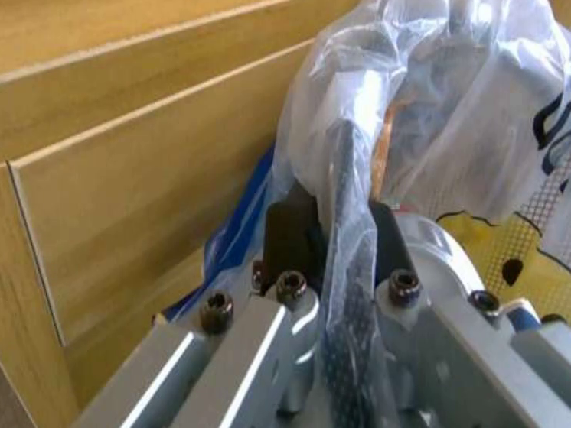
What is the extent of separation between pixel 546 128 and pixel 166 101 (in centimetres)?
21.7

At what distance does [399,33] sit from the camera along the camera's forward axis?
0.527ft

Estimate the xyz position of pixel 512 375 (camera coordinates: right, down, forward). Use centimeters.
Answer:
(4.2, 2.3, 7.0)

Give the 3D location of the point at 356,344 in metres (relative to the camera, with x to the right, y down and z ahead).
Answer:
(0.020, 0.027, 0.104)

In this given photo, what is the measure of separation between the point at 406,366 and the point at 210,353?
0.051 meters

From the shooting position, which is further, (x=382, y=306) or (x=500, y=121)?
(x=500, y=121)

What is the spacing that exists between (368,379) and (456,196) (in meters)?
0.179

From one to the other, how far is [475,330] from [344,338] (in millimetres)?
36

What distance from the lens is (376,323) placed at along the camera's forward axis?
0.345 ft

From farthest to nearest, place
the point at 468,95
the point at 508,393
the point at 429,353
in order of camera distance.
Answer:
the point at 468,95 → the point at 429,353 → the point at 508,393

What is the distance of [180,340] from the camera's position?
0.286ft

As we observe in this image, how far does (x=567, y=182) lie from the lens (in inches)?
9.07

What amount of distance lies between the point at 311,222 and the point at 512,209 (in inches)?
7.33

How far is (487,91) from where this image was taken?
0.693 ft

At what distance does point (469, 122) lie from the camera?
22.2 cm

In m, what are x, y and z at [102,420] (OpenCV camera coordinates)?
(-0.034, 0.029, 0.070)

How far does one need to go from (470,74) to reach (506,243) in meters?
0.103

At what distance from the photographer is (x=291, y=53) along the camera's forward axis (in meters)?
0.181

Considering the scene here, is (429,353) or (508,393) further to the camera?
(429,353)

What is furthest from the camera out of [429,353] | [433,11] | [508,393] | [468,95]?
[468,95]

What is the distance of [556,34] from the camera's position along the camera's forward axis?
201 mm

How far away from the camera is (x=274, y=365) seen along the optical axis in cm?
8.8
